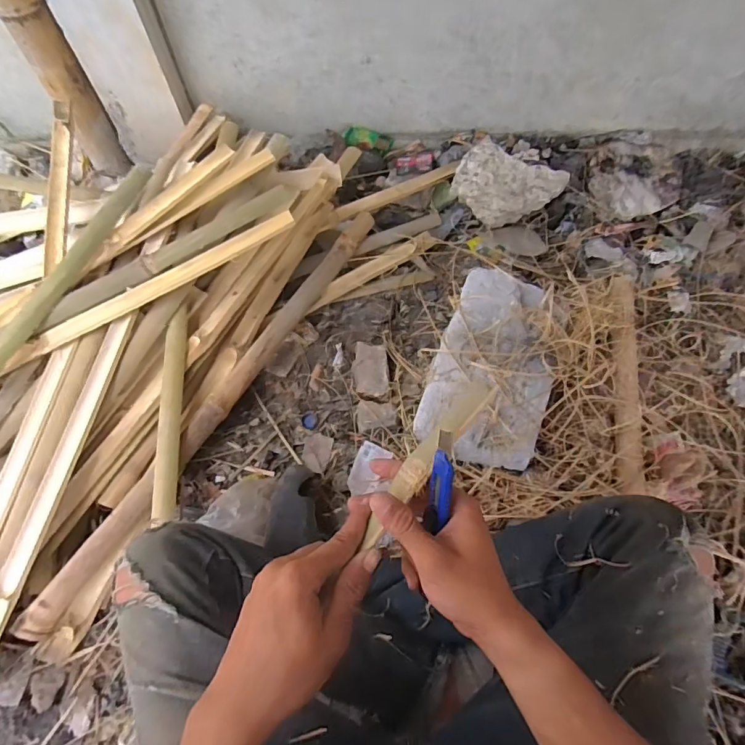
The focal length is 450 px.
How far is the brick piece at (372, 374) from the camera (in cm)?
86.5
